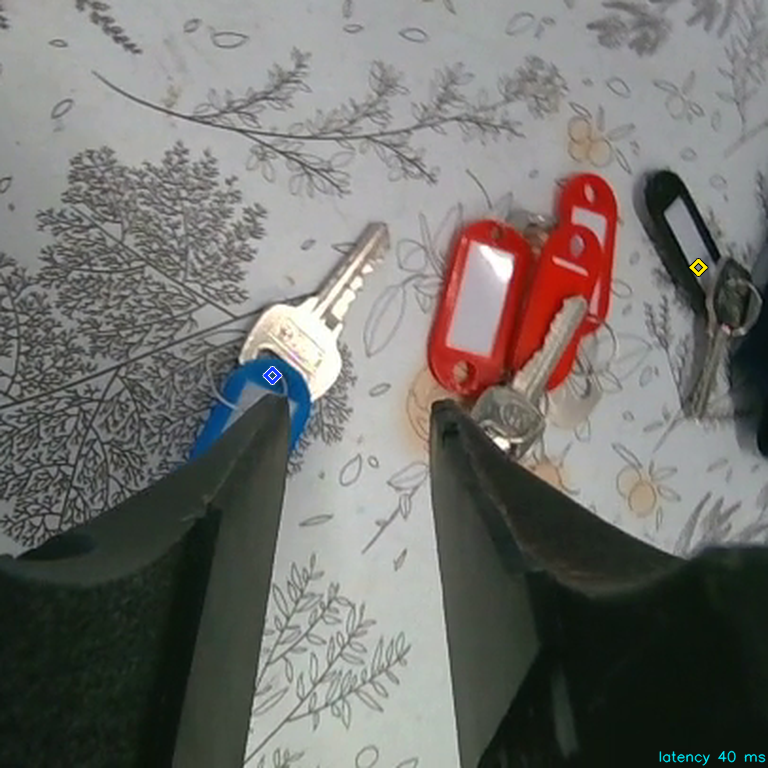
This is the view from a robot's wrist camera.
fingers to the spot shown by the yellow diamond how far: 0.144 metres
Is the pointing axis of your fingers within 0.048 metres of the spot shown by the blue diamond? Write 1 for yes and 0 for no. 1
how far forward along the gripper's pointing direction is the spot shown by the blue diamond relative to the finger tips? 0.022 metres
